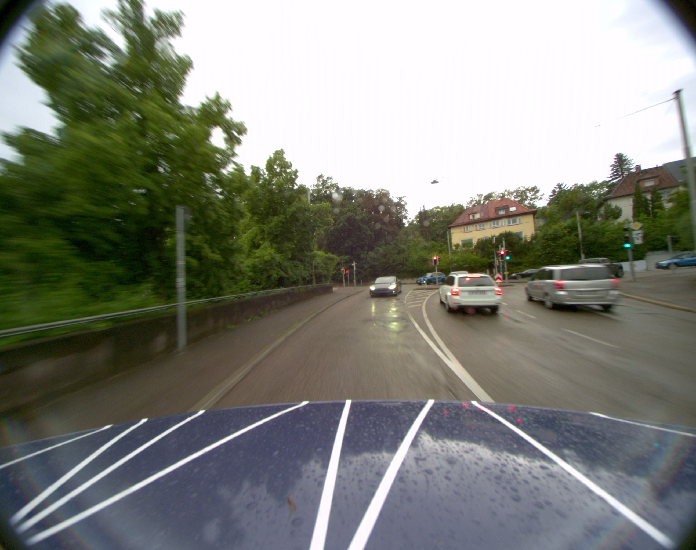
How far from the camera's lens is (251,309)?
29.6ft

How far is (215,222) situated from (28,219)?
14.0 feet

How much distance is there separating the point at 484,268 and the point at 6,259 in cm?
4902

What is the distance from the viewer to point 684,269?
25.1 metres

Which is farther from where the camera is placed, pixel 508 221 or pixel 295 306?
pixel 508 221

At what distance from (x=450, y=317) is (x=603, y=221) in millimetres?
48956

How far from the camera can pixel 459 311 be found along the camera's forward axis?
8052 millimetres

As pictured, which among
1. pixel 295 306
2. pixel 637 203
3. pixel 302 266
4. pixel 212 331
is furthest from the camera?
pixel 637 203

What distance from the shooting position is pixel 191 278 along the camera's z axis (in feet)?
27.5

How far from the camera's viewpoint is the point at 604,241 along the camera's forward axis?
3477 centimetres

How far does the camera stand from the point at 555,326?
7.62 metres

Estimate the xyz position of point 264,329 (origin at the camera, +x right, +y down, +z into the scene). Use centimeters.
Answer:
(-277, 167, 794)

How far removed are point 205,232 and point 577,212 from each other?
51049 millimetres

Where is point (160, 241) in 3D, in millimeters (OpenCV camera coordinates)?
(-5413, -1036, 7004)

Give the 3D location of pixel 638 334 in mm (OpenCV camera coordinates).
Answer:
(7466, 1469, 6318)

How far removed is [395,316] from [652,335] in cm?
695

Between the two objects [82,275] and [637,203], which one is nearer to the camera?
[82,275]

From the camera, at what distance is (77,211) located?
419cm

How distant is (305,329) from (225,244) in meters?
4.34

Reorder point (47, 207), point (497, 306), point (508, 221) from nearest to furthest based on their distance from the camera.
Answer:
point (47, 207) < point (497, 306) < point (508, 221)

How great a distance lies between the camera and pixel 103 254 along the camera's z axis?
5929 mm

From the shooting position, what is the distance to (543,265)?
124ft

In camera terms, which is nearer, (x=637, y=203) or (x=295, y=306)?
(x=295, y=306)
